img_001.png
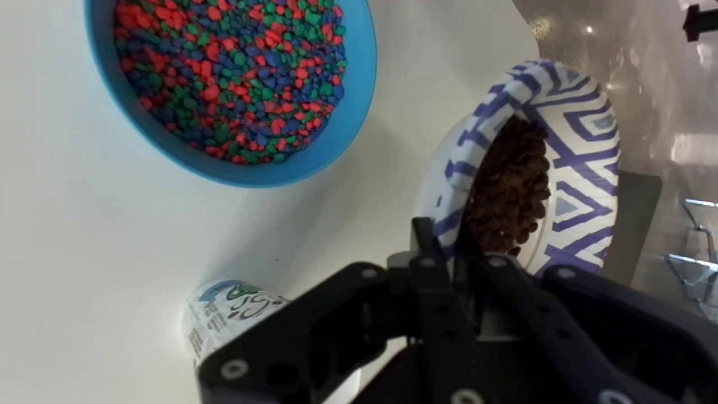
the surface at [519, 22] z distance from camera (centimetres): 50
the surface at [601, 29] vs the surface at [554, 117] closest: surface at [554, 117]
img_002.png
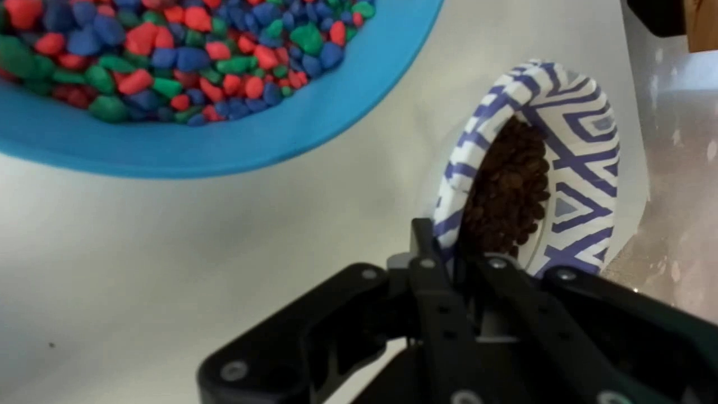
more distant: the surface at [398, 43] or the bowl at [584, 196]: bowl at [584, 196]
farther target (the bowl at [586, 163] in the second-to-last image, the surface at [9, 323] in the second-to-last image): surface at [9, 323] in the second-to-last image
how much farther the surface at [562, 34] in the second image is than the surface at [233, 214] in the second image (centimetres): 9
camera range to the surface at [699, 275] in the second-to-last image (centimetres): 272
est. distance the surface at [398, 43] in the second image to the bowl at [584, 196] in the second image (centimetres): 15
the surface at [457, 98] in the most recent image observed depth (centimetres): 24
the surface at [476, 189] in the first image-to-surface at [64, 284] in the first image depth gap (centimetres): 6
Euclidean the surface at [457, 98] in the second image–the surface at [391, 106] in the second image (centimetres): 5
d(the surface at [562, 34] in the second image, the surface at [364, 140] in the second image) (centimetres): 17
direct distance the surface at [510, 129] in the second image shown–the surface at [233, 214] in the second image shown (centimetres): 14
